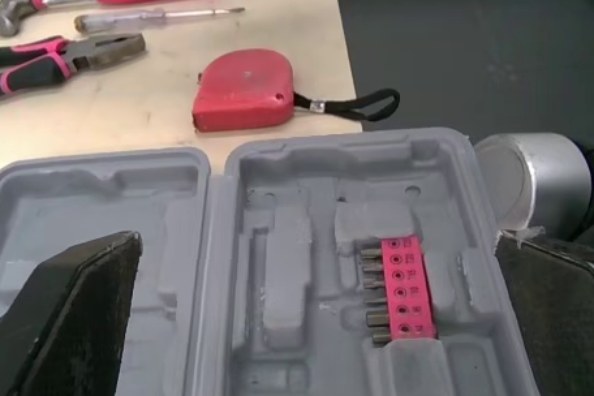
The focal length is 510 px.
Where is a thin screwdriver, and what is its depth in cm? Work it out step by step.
Pixel: (158, 16)
Opposite edges: (76, 25), (241, 12)
Size in the image = √((241 − 76)² + (25 − 12)²) = 166 px
Physical size ≈ 12.2 cm
Depth = focal length × physical size ÷ size in the image = 510 × 12.2 ÷ 166 = 37.5 cm
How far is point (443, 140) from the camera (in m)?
0.24
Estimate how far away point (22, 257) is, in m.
0.25
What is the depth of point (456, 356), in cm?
19.6
